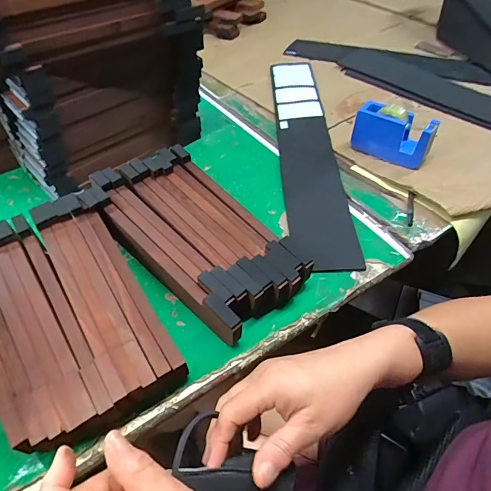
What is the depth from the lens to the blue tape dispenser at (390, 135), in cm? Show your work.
Edge pixels: (354, 123), (430, 147)
Actual size across the line of sight ≈ 14.0 cm
Apparent size = √((430 - 354)² + (147 - 123)²) = 80 px
Focal length ≈ 370 px
Depth = focal length × actual size / apparent size = 370 × 14.0 / 80 = 64.8 cm
